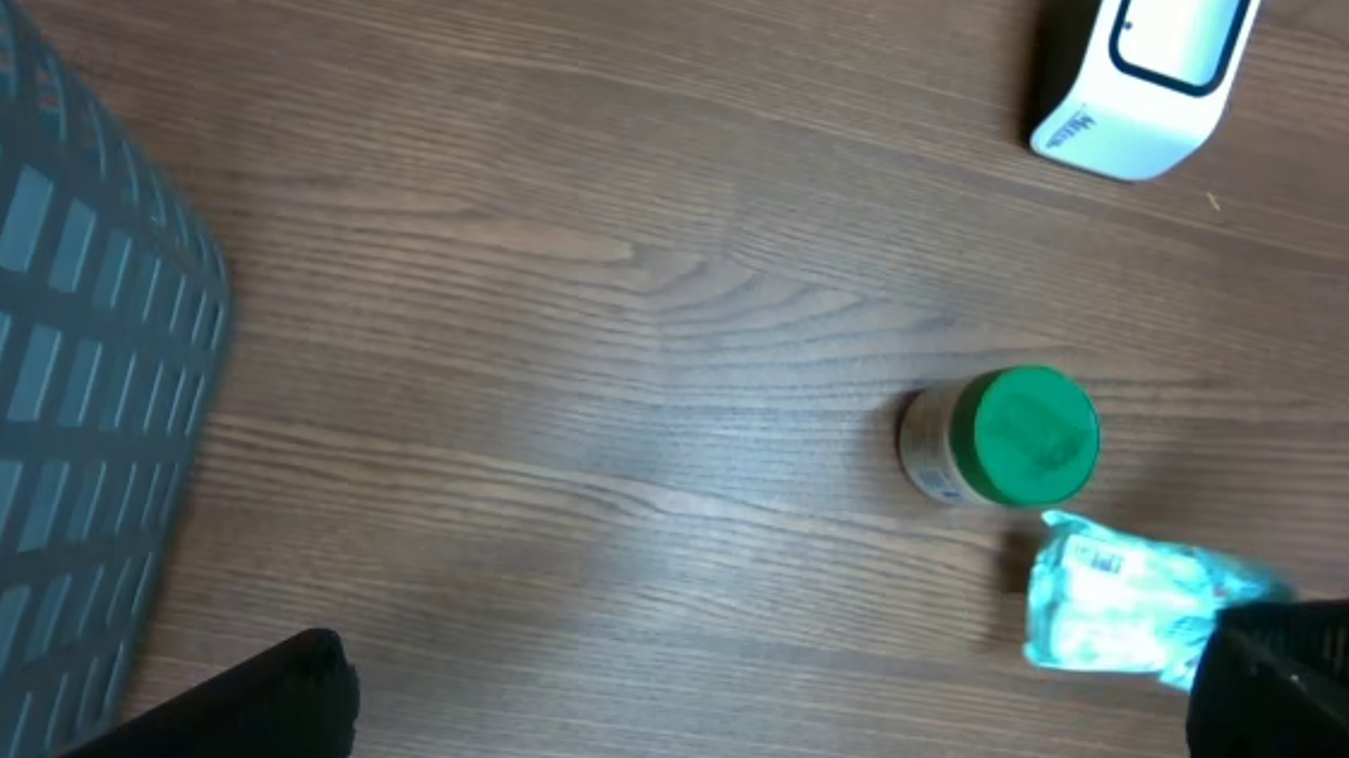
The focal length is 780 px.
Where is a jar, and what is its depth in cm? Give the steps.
Position in the image: (1002, 430)
Opposite edges: (898, 436), (1098, 436)
Span in the image = 1098 − 898 = 200 px
True span ≈ 9.8 cm
Distance = focal length × true span ÷ span in the image = 780 × 9.8 ÷ 200 = 38.2 cm
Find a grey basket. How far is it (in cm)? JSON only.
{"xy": [94, 267], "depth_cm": 22.3}
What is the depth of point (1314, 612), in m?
0.34
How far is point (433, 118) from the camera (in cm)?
39.7
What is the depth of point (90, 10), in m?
0.37
